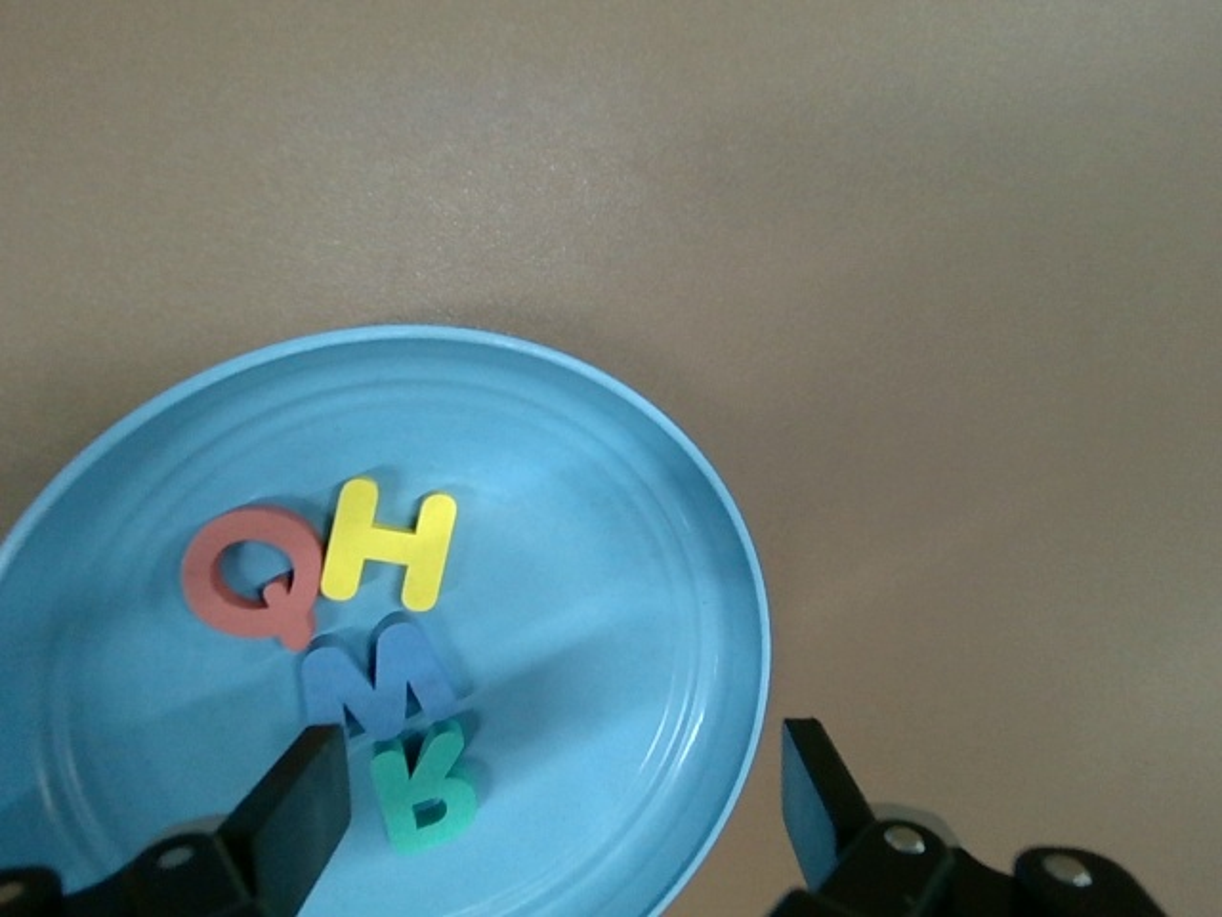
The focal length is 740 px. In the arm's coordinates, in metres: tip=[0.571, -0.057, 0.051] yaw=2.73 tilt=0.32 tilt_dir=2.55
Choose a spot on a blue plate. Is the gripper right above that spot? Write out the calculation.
Blue plate: pixel (596, 625)
Where the gripper would land: (520, 641)
Error right in the picture ≈ 0.023 m
Error up in the picture ≈ 0.002 m
Picture right, in the arm's axes = (cos(yaw), sin(yaw)) = (cos(2.73), sin(2.73)) = (-0.916, 0.400)
Picture up, in the arm's axes = (-sin(yaw), cos(yaw)) = (-0.400, -0.916)
Move = error right · picture right + error up · picture up = 0.023 · (-0.916, 0.400) + 0.002 · (-0.400, -0.916) = (-0.022, 0.007) m
New position = tip + move = (0.571, -0.057) + (-0.022, 0.007) = (0.549, -0.050) m
Length of the move = √((-0.022)² + 0.007²) = 0.023 m
Lined up (within 0.02 m)? 0.023 ≥ 0.02, so no
